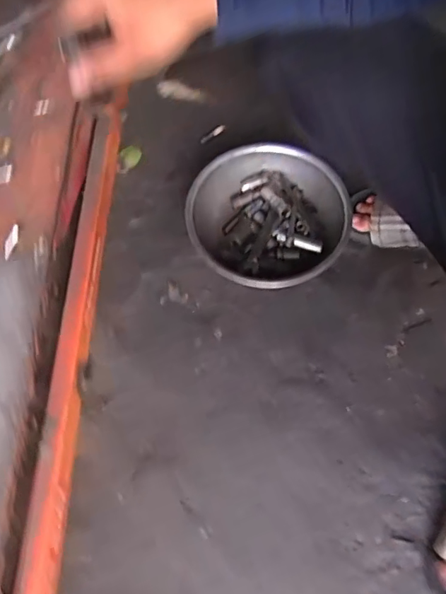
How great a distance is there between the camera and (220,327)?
0.82 meters

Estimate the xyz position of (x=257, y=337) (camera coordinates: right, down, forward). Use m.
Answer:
(0.057, 0.067, 0.811)

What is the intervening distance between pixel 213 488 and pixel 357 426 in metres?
0.24

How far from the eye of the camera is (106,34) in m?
0.36

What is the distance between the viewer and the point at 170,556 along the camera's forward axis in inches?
27.68

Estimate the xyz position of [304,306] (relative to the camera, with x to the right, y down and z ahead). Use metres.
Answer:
(0.136, 0.016, 0.831)

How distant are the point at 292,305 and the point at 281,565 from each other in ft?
1.27

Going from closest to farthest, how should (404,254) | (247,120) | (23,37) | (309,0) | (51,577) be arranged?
(309,0) < (23,37) < (51,577) < (404,254) < (247,120)

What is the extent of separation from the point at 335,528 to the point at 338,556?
0.04 meters

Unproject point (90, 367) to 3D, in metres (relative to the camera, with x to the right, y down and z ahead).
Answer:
(-0.214, 0.114, 0.796)

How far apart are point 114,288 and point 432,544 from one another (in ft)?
2.02

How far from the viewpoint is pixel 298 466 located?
2.459 ft

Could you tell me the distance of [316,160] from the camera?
826 mm

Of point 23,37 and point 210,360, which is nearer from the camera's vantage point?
point 23,37

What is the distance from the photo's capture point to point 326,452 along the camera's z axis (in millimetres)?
753

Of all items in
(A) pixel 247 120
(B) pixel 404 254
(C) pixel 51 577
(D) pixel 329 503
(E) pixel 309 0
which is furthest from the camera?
(A) pixel 247 120

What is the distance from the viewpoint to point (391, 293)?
32.95 inches

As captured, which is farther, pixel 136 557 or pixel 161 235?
pixel 161 235

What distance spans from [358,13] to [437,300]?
1.679 ft

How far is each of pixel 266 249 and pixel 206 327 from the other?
0.551ft

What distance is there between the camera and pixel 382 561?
27.36 inches

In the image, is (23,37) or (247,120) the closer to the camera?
(23,37)

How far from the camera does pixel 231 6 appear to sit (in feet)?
1.35
